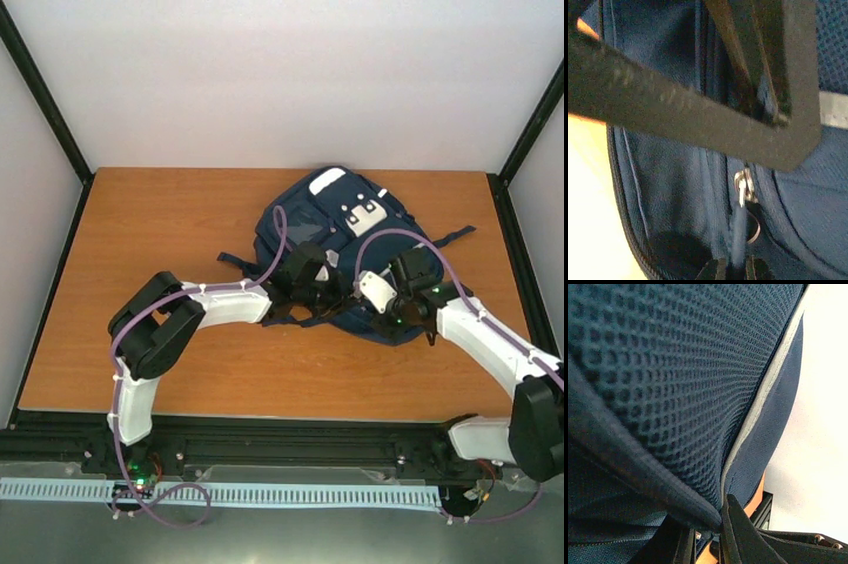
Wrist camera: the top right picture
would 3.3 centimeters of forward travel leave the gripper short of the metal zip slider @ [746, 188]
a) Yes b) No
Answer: b
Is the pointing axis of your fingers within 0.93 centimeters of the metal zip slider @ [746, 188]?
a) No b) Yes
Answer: a
